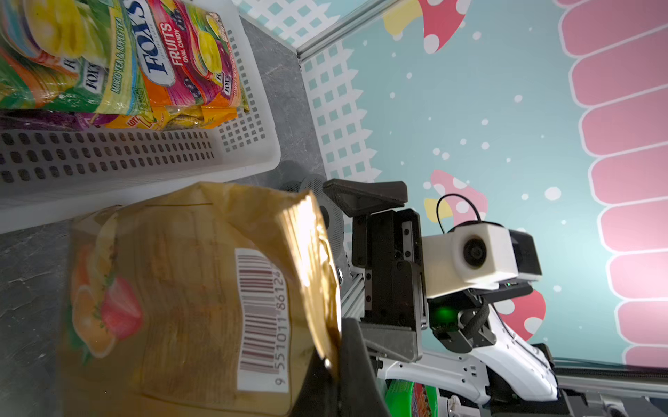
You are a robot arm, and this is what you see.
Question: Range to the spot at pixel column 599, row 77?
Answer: 50.2 centimeters

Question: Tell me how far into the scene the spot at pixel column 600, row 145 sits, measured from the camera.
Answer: 51.4 centimeters

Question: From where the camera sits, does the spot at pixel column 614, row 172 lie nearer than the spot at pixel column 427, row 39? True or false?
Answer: true

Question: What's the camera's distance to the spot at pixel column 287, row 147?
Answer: 59.7 centimeters

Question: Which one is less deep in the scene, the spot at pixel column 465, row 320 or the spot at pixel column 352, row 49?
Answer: the spot at pixel column 465, row 320

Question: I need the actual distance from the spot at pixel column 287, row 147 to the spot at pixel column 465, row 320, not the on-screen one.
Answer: 49.7 centimeters

